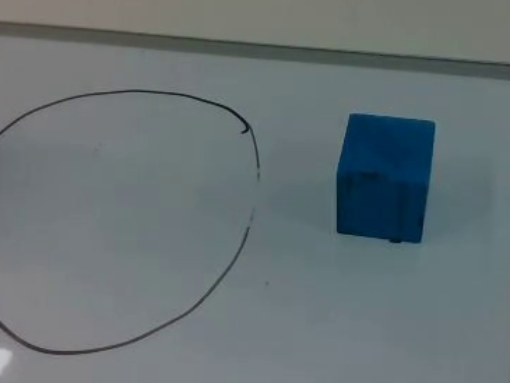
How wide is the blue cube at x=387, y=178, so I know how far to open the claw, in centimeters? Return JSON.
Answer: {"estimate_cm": 4.9}
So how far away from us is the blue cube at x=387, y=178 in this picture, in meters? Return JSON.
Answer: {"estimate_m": 0.452}
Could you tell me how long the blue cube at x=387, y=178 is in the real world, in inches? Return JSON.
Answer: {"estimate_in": 2.7}
